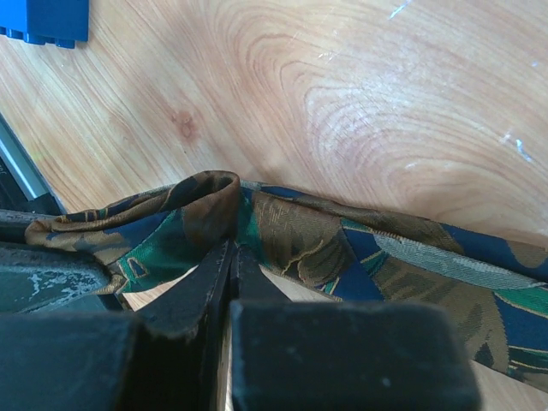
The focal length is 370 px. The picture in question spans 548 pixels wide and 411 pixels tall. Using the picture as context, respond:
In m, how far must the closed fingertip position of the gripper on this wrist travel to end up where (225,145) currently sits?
0.044

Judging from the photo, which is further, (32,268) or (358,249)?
(358,249)

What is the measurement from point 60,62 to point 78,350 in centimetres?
22.3

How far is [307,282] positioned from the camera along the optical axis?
0.141m

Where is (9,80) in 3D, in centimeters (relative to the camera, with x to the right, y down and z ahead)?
(-17.7, -8.4, 23.2)

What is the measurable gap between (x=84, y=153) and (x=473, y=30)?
19.8 centimetres

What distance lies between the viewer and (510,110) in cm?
10.7

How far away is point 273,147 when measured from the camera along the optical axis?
147 mm

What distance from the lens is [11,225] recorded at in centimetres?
10.6

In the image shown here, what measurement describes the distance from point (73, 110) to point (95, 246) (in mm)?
131

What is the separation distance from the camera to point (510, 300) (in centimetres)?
11.1

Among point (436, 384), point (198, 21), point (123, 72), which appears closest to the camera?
point (436, 384)

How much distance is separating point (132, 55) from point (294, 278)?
0.130 meters

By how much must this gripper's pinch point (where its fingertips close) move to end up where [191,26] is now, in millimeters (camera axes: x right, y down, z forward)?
(-19, -93, 4)

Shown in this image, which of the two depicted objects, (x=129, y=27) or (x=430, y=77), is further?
(x=129, y=27)

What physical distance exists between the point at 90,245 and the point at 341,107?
96 mm

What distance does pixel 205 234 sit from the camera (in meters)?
0.130

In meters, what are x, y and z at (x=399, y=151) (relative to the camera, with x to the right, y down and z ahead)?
(0.041, -0.018, 0.124)

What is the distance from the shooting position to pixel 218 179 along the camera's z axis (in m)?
0.137

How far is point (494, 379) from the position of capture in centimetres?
12.6

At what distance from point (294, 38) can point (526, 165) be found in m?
0.084

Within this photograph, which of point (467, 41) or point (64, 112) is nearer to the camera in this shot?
point (467, 41)

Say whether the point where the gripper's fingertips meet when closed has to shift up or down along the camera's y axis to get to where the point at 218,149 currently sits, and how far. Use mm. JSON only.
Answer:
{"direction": "up", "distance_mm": 42}

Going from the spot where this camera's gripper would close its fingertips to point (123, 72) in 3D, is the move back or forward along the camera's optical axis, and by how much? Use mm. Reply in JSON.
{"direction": "forward", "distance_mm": 30}

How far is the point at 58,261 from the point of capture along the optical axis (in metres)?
0.107

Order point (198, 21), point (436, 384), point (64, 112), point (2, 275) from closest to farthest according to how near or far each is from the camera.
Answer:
point (436, 384) → point (2, 275) → point (198, 21) → point (64, 112)

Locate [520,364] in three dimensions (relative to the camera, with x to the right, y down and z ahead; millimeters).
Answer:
(74, 48, 115)
